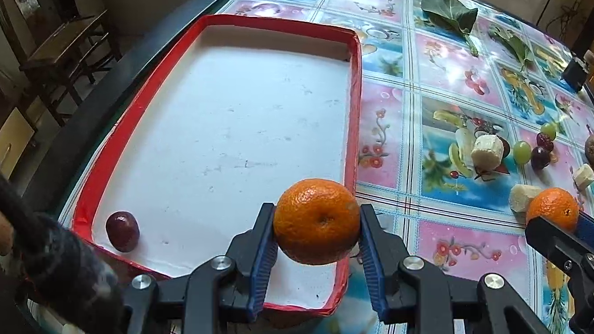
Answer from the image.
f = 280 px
<question>A horizontal scan of the image sees the dark purple fruit at pixel (123, 229) before the small orange at pixel (316, 217). At which edge, right or left, does the scan finish?</question>
<answer>Right</answer>
<question>Reading across the image the way English is read, which one comes earlier, the dark purple fruit at pixel (123, 229) or the small orange at pixel (316, 217)?</question>
<answer>The dark purple fruit</answer>
